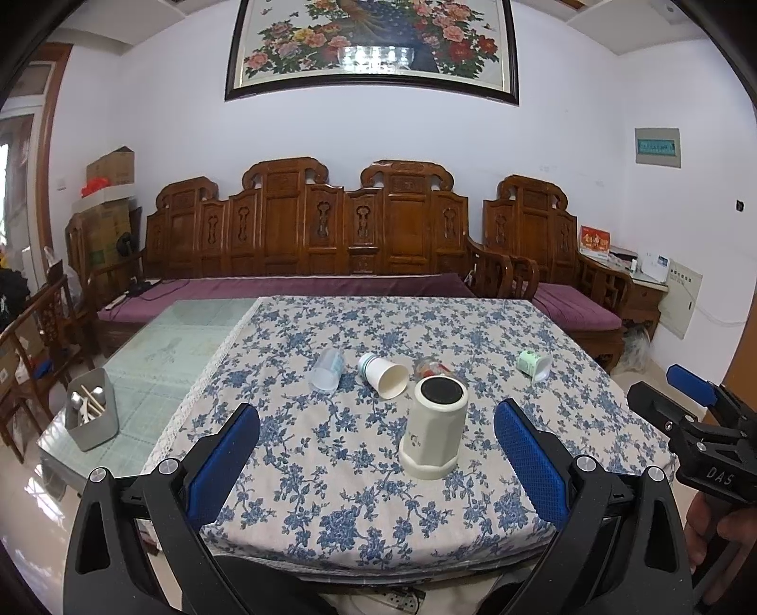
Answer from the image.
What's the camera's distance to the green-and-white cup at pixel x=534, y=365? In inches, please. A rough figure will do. 22 in.
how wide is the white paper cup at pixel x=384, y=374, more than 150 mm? Nope.
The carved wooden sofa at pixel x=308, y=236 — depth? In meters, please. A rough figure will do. 1.56 m.
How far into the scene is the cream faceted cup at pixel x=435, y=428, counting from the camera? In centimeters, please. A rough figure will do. 33 cm.
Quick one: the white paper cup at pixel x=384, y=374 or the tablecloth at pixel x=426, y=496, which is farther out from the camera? The white paper cup.
